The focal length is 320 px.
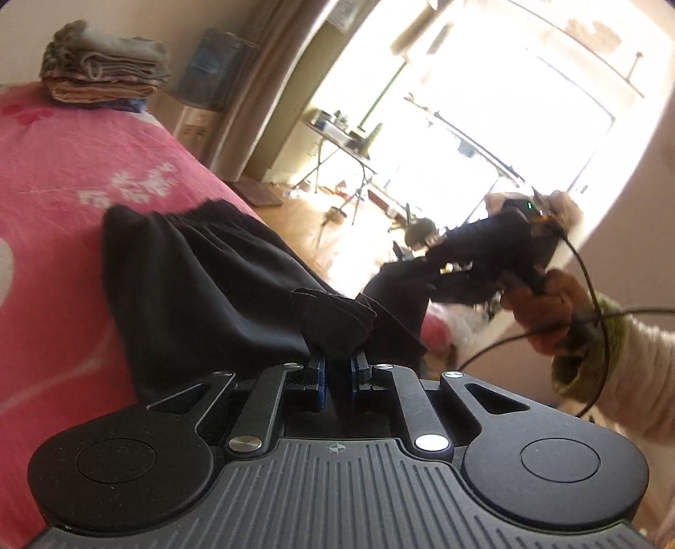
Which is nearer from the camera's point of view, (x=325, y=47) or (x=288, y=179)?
(x=325, y=47)

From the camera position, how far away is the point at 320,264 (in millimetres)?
1500

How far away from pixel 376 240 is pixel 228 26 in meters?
1.701

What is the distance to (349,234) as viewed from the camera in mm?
2015

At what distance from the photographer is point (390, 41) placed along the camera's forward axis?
5.306ft

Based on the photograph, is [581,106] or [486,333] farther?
[581,106]

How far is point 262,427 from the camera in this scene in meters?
0.064

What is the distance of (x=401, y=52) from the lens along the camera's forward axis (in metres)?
1.763

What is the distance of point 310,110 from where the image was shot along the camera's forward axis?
65.20 inches

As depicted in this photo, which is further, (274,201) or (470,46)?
(470,46)

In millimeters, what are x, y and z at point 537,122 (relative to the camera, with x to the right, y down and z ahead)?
(1828, -1391, 2203)

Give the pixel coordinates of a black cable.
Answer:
(597, 306)

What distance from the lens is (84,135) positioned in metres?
0.307

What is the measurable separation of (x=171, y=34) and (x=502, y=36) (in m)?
2.694

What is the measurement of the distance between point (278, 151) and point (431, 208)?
168.6 cm

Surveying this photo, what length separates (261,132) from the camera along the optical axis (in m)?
1.444

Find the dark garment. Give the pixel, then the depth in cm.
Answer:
[203,287], 20.4 cm

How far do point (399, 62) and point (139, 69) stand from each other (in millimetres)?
2083

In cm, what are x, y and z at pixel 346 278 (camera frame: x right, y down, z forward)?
(4.5, 2.0, 155.6)
